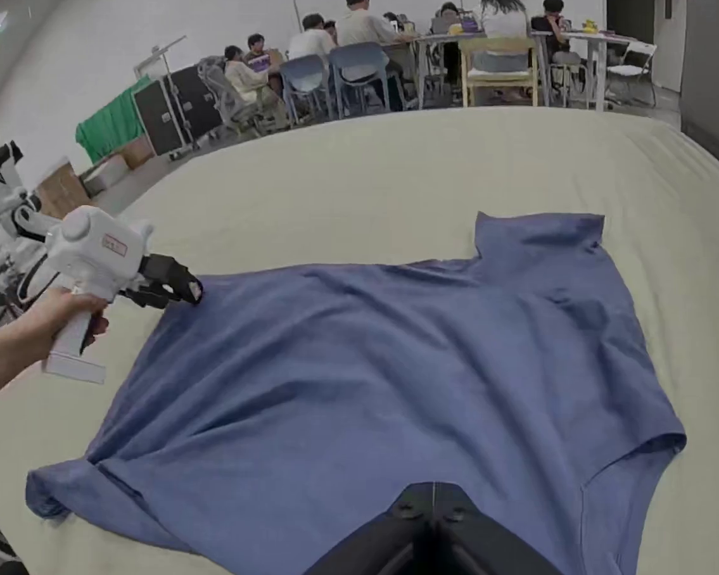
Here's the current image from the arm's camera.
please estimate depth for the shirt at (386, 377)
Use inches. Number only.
12.8
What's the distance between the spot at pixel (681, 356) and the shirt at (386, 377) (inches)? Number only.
11.6
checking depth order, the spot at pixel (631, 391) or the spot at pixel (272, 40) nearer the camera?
spot at pixel (631, 391)
